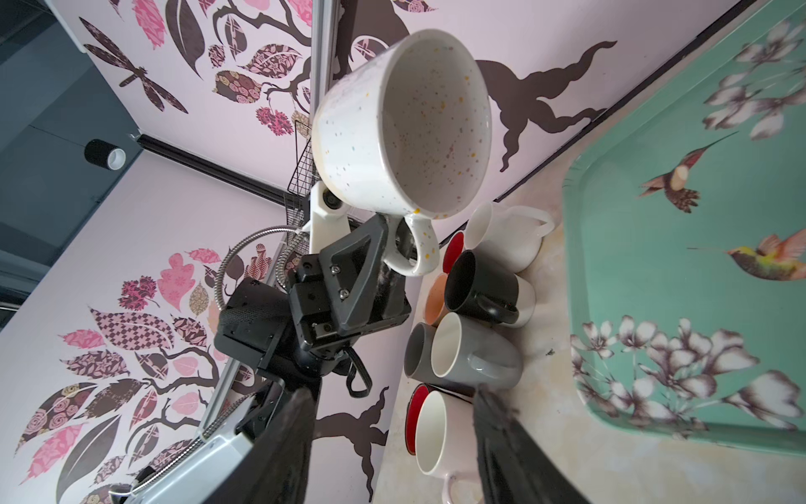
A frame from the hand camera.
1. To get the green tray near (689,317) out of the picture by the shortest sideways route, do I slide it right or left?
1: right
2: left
1
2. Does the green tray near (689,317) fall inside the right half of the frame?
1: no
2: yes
2
